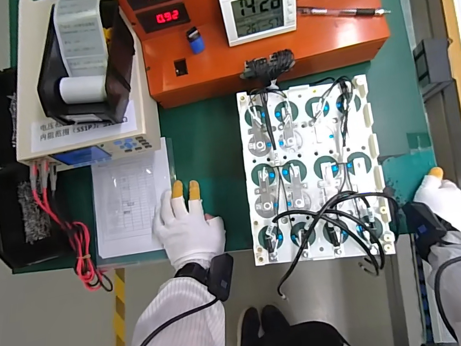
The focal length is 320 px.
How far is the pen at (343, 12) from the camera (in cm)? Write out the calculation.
Opposite edges: (297, 10), (390, 13)
True size parallel to the image plane ≈ 15.0 cm
Apparent size = √((390 − 297)² + (13 − 10)²) = 93 px
Distance = focal length × true size / apparent size = 320 × 15.0 / 93 = 51.6 cm
